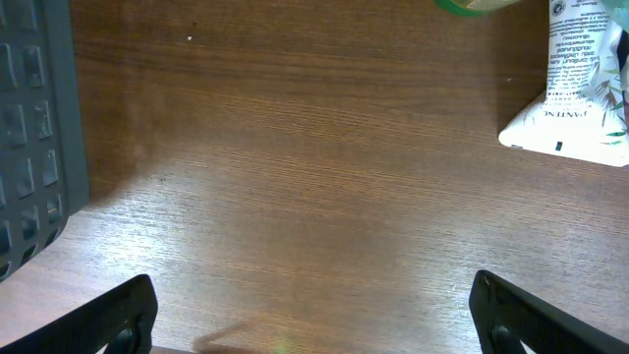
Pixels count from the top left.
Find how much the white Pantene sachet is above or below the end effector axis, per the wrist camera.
0.013 m up

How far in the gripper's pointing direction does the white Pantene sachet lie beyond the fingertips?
0.124 m

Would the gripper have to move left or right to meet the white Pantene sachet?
right

